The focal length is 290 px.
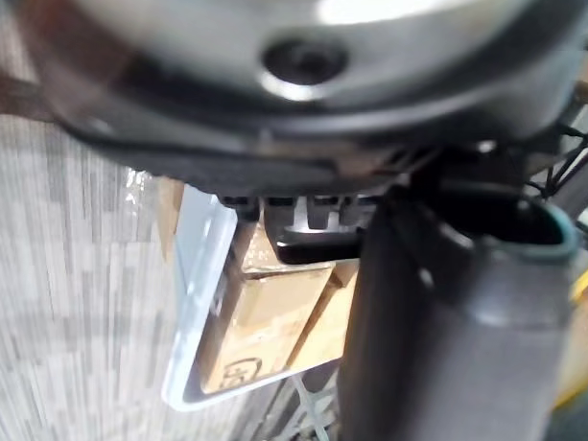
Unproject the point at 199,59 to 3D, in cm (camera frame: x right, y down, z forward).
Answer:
(-1.3, -2.2, 4.0)

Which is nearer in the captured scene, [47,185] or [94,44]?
[94,44]

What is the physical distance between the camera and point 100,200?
2.686 feet

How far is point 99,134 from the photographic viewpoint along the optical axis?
0.051 metres

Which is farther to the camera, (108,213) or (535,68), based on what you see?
(108,213)

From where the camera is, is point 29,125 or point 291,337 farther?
point 29,125

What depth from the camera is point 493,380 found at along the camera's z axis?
0.126 ft

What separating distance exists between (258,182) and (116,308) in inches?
52.67

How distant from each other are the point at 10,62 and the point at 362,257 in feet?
2.606

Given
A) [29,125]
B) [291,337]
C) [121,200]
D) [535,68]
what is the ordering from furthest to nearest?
[121,200] > [29,125] > [291,337] > [535,68]

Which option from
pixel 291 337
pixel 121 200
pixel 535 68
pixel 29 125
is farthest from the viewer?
pixel 121 200

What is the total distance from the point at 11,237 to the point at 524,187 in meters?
1.067

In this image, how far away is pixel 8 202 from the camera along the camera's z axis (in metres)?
0.714

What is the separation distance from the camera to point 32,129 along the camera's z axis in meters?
0.643

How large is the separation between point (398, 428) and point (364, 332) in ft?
0.056

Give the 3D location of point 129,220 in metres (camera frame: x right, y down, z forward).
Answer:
(-0.507, 0.004, 0.904)

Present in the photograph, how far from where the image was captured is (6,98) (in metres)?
0.586

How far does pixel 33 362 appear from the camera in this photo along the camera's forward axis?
1.128 m

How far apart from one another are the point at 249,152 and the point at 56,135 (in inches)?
32.88

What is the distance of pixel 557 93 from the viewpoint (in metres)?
0.039

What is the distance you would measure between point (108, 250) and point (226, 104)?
3.551 ft

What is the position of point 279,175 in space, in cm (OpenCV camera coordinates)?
(-0.3, -0.9, 5.7)

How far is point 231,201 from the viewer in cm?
11.9
